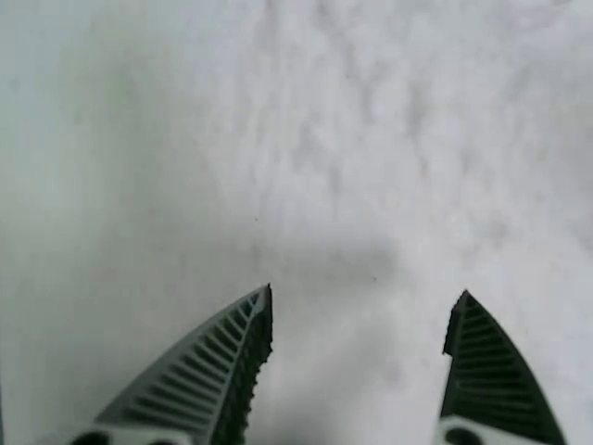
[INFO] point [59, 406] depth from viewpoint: 0.156m
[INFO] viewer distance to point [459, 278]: 0.135m
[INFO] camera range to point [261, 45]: 0.146m
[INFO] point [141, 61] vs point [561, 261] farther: Point [141, 61]
